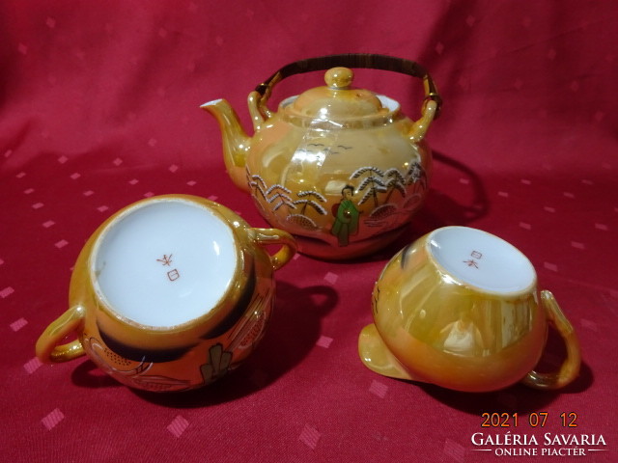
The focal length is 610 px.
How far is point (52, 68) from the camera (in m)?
0.618
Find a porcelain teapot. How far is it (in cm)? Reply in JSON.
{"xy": [332, 156], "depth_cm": 39.1}
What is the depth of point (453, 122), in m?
0.613
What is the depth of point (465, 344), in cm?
30.5
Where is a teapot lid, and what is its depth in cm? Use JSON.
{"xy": [337, 99], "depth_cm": 41.0}
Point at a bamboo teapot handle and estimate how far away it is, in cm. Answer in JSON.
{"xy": [349, 63], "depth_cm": 46.5}
